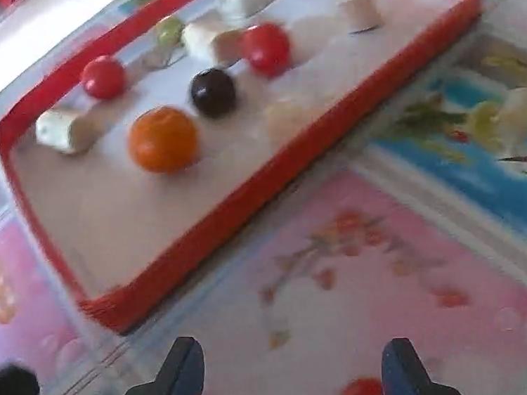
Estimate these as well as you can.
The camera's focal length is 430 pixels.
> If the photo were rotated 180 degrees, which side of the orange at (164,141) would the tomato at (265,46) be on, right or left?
left
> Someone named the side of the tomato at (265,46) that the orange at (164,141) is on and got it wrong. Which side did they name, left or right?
right
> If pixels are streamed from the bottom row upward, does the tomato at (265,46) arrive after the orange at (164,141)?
yes
